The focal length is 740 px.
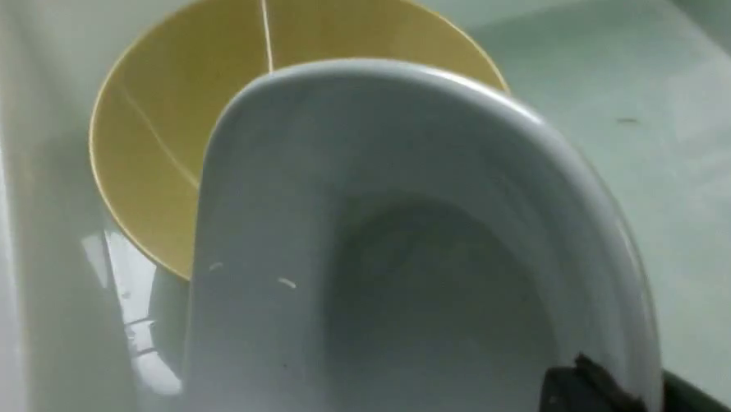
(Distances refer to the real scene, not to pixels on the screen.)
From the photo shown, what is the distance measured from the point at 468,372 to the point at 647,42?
465mm

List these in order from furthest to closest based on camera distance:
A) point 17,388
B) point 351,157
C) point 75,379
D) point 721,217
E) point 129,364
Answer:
1. point 721,217
2. point 129,364
3. point 75,379
4. point 17,388
5. point 351,157

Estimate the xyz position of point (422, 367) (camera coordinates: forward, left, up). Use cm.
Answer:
(20.4, -1.6, -4.4)

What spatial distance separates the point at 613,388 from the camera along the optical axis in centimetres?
10.5

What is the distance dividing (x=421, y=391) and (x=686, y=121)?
16.18 inches

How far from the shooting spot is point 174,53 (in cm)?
42.7

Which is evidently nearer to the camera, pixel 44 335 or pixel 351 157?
pixel 351 157

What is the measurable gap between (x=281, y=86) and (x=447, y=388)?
9.1 centimetres

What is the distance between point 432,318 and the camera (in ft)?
0.660

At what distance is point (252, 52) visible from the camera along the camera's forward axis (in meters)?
0.460

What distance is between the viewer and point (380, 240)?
201 millimetres

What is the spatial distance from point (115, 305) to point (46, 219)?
0.085m

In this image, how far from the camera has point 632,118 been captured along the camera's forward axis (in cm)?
54.0

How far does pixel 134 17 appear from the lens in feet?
1.513

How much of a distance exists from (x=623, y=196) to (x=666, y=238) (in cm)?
3.9

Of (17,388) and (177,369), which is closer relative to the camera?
(17,388)

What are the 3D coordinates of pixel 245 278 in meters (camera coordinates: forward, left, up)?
(0.214, 0.035, -0.021)

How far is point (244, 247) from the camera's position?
0.213 metres

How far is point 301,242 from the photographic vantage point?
0.212 meters

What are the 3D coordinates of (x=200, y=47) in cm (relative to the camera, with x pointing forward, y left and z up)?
(44.0, 9.7, 9.4)

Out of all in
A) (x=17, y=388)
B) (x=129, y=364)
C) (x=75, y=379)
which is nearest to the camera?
(x=17, y=388)

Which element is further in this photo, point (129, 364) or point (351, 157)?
point (129, 364)

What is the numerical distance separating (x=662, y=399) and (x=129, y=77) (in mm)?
356
